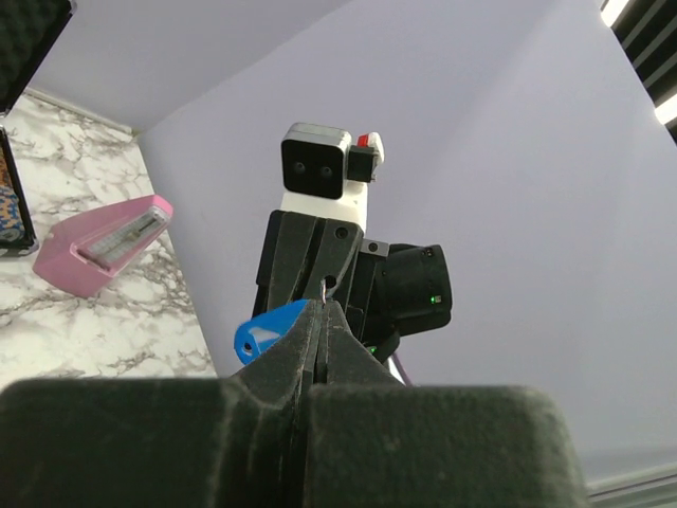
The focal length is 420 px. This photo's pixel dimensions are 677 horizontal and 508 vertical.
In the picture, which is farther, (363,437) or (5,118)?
(5,118)

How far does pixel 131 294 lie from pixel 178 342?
13.1cm

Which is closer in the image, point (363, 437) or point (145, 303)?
point (363, 437)

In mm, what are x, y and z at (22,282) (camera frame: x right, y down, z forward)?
(-449, 32, 577)

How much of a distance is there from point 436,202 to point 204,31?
551 millimetres

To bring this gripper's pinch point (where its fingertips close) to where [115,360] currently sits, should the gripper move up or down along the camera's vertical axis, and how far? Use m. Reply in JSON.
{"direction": "down", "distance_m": 0.145}

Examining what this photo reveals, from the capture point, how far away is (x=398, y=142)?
0.828m

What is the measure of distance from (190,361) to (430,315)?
0.628 m

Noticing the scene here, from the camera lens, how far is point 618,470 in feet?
2.315

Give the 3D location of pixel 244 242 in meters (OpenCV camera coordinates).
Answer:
(-0.213, -0.036, 0.917)

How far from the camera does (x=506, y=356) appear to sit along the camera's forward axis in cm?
76.1

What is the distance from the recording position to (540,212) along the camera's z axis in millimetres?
752

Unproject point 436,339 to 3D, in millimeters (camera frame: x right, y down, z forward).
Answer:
(182, 154, 794)

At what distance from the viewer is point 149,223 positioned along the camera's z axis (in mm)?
605

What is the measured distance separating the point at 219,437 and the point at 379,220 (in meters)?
0.806

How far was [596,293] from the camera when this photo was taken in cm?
72.3

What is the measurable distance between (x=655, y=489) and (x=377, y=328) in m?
0.662

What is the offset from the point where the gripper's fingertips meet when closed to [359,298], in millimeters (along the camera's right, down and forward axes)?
(18, 7, 122)

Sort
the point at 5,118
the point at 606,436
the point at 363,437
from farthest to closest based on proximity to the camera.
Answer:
the point at 606,436 → the point at 5,118 → the point at 363,437

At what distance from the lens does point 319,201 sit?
10.97 inches

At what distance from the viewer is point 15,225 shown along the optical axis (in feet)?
1.823

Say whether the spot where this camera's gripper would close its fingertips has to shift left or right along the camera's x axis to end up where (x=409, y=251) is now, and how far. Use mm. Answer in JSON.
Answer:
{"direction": "right", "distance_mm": 63}

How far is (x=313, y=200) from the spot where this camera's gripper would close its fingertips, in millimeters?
143

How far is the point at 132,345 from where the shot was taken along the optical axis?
0.708m

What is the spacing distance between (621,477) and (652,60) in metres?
3.251

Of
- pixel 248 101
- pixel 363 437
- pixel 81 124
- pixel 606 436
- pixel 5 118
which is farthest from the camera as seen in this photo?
pixel 248 101

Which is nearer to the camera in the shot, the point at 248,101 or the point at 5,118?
the point at 5,118
